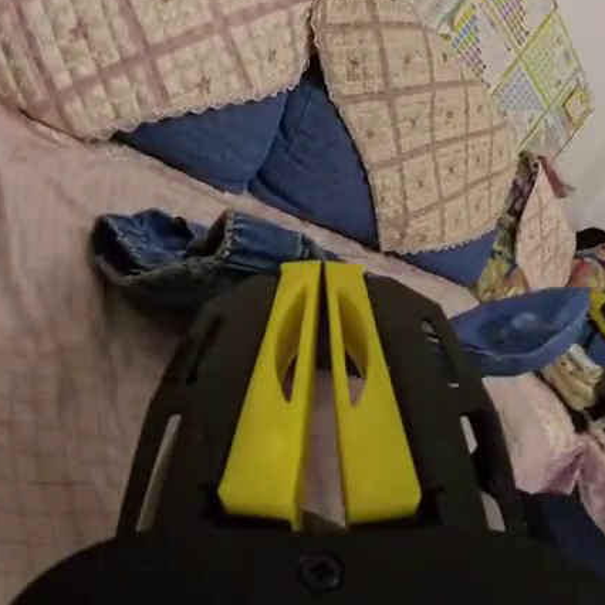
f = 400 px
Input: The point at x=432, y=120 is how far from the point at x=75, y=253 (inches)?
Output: Approximately 57.5 inches
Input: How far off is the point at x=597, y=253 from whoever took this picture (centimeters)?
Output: Approximately 320.7 centimeters
